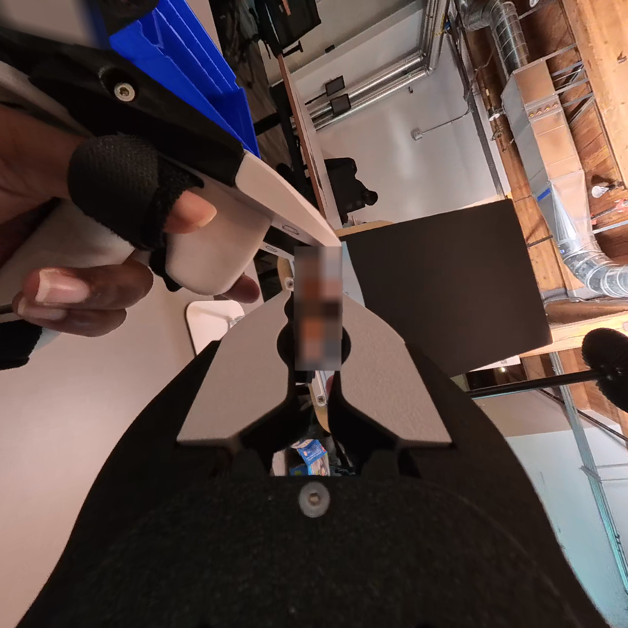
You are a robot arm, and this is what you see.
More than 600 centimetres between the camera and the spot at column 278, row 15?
No
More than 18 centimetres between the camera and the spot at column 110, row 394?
Yes
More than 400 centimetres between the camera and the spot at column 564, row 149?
No
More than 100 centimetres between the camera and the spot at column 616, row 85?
Yes
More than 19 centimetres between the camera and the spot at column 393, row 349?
No
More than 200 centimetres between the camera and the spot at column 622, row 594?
Yes
